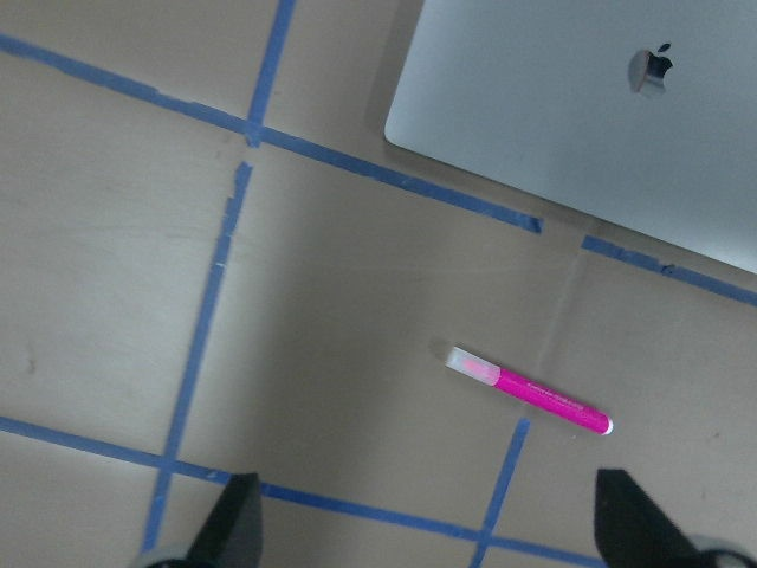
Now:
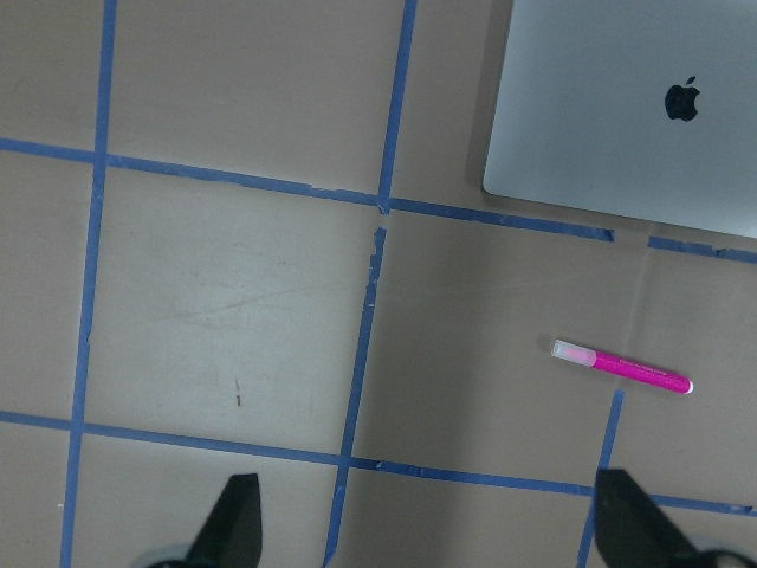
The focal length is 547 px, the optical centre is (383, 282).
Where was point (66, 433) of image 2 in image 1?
out of view
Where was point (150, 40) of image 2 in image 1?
out of view
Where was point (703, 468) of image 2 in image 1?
hidden
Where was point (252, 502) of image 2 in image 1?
on the gripper
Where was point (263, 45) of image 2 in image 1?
out of view
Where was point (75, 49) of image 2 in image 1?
out of view
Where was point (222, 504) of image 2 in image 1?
on the gripper
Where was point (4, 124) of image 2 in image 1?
out of view
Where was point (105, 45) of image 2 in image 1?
out of view
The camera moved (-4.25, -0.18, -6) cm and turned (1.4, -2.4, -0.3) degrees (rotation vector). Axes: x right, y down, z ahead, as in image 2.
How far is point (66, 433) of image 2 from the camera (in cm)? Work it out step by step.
Match in image 1: out of view, so can't triangulate
Estimated depth ≈ 49.3 cm
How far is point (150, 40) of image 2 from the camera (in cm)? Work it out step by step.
Match in image 1: out of view, so can't triangulate
Estimated depth ≈ 44.3 cm
